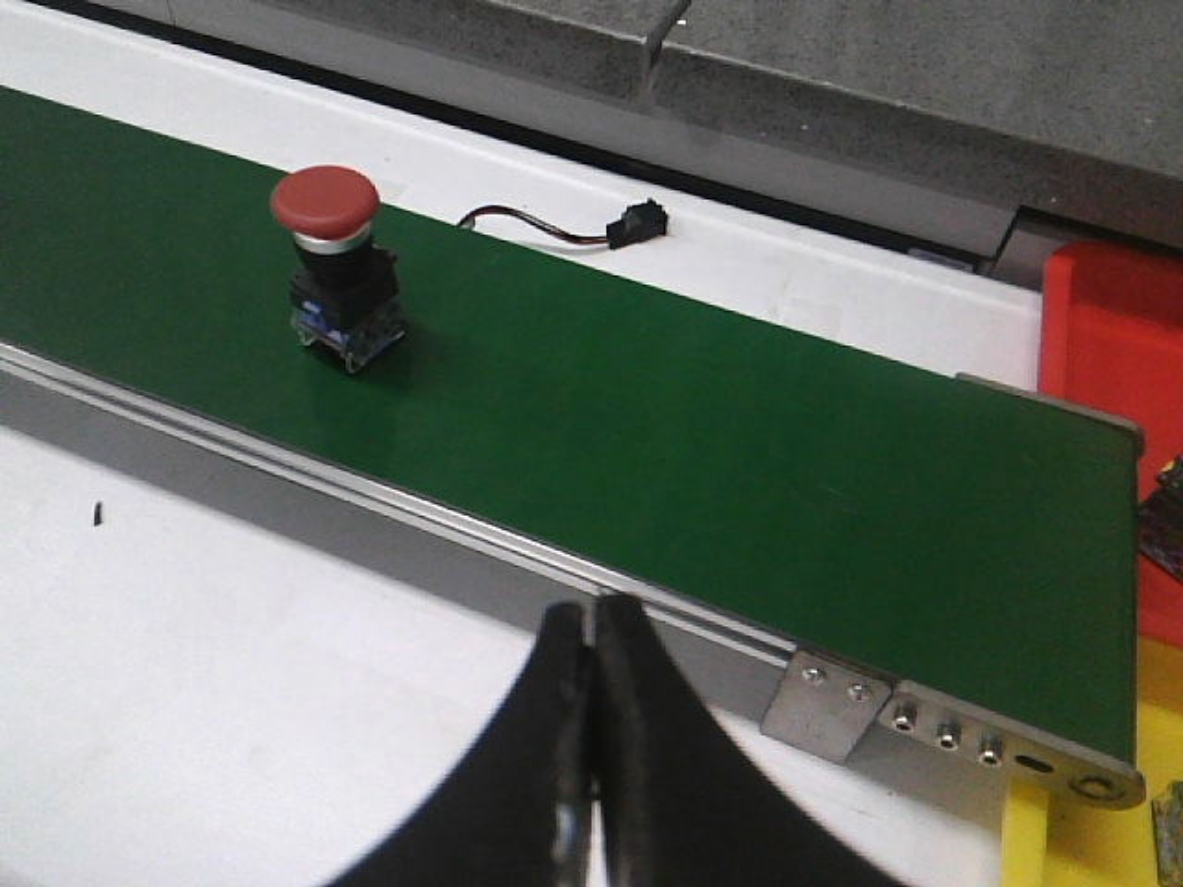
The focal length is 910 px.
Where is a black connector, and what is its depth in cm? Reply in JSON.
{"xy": [642, 222], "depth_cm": 54.5}
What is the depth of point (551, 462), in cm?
35.0
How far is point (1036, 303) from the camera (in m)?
0.531
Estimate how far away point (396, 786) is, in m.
0.337
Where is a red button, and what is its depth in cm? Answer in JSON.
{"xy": [318, 202], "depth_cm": 31.8}
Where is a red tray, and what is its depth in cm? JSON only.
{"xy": [1111, 352], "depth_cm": 50.6}
